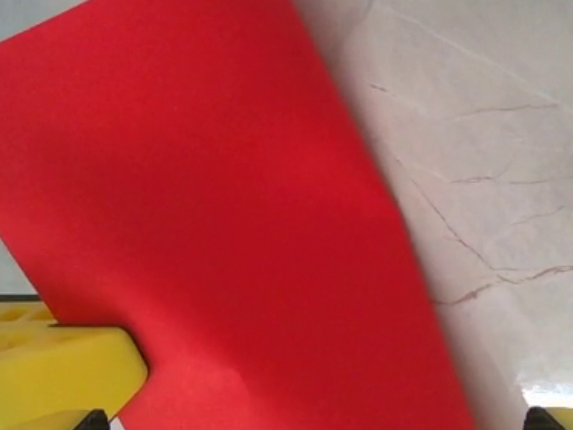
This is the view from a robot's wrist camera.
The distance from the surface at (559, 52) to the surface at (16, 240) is 5.4 inches.
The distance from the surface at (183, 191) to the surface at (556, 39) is 3.7 inches.
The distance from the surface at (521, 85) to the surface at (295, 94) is 2.2 inches.
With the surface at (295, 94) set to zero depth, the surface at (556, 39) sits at -1.0 inches.
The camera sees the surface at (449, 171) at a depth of 6.1 inches.
